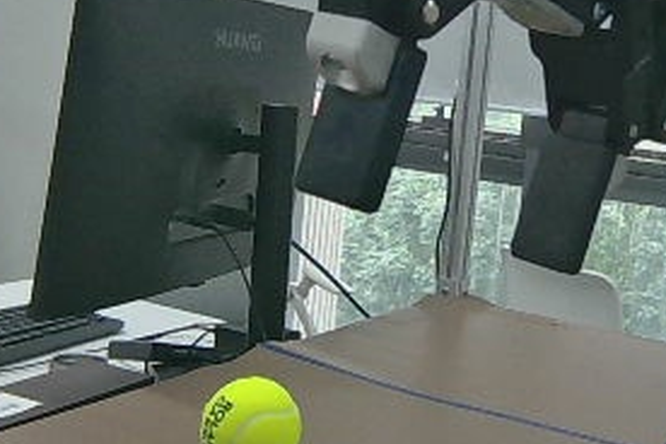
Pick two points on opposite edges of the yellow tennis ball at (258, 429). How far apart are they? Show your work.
True size ~ 6.8 cm
Opposite edges: (201, 429), (302, 429)
Size in the image = 302 - 201 = 101 px
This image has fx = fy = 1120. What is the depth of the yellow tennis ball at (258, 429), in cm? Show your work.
Depth = focal length * true size / size in the image = 1120 * 6.8 / 101 = 75.4 cm
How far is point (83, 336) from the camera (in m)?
1.387
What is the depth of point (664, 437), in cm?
95.2
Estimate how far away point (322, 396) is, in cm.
95.4
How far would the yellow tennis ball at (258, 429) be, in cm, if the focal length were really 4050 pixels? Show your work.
Depth = focal length * true size / size in the image = 4050 * 6.8 / 101 = 272.7 cm
